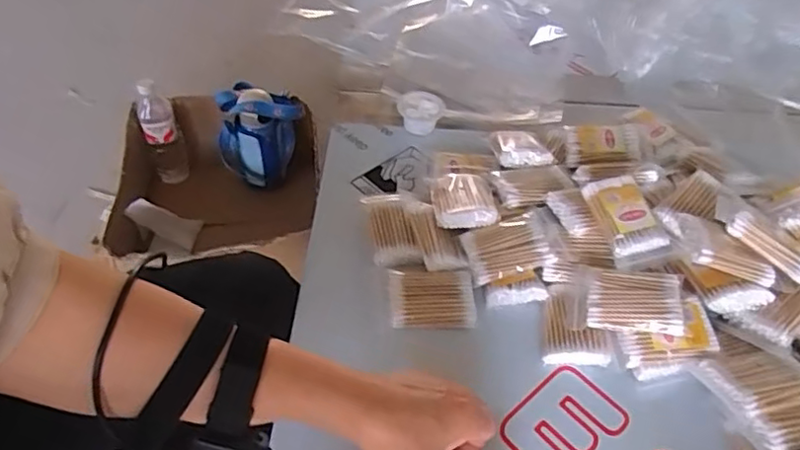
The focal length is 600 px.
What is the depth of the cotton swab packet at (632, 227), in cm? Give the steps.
Edges: (607, 178), (649, 265)
Physical size ~ 8.8 cm
Size in pixels = sqrt((649 - 607)**2 + (265 - 178)**2) = 97 px
Distance = focal length * physical size / size in pixels = 600 * 8.8 / 97 = 54.4 cm
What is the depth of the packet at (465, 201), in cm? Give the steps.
Edges: (431, 201), (495, 201)
Physical size ~ 6.3 cm
Size in pixels = 495 - 431 = 64 px
Distance = focal length * physical size / size in pixels = 600 * 6.3 / 64 = 59.1 cm
